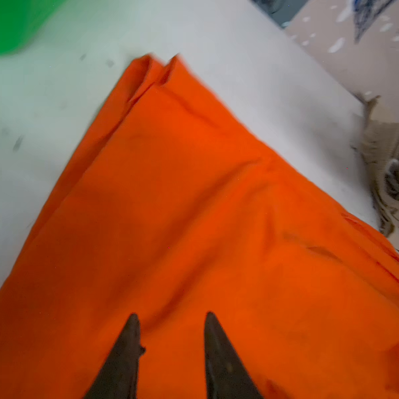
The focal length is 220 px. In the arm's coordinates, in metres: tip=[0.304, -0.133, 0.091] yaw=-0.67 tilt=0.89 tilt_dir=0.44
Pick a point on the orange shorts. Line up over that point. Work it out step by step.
Orange shorts: pixel (198, 224)
Spot straight below the gripper: (114, 301)
Gap right in the picture: about 0.071 m
Gap up in the picture: about 0.057 m
Picture right, in the arm's axes = (cos(yaw), sin(yaw)) = (cos(-0.67), sin(-0.67)) = (0.784, -0.621)
Picture up, in the arm's axes = (-sin(yaw), cos(yaw)) = (0.621, 0.784)
Move = gap right * picture right + gap up * picture up = 0.071 * (0.784, -0.621) + 0.057 * (0.621, 0.784) = (0.091, 0.001) m
Goal = tip + move = (0.304, -0.133) + (0.091, 0.001) = (0.395, -0.132) m
Length of the move = sqrt(0.091^2 + 0.001^2) = 0.091 m
Lined up before moving (within 0.02 m)? 0.091 >= 0.02, so no
